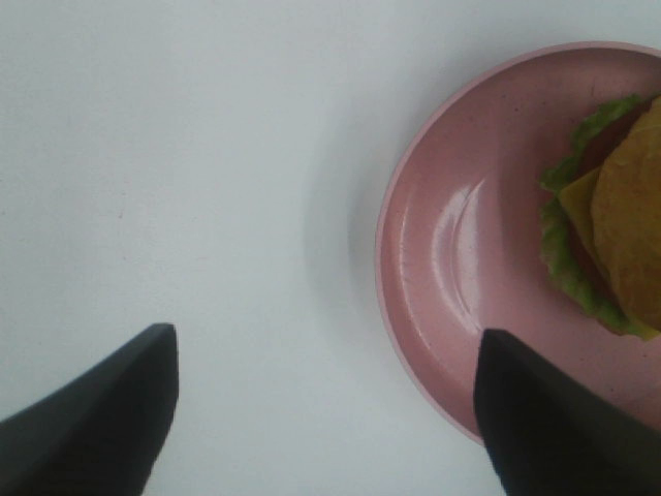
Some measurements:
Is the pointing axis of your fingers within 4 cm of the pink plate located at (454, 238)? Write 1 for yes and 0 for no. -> 0
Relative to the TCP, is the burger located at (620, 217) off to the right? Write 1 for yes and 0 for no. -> 1
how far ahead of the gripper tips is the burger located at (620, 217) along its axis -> 7.7 cm
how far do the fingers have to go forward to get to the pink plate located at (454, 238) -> 14.1 cm
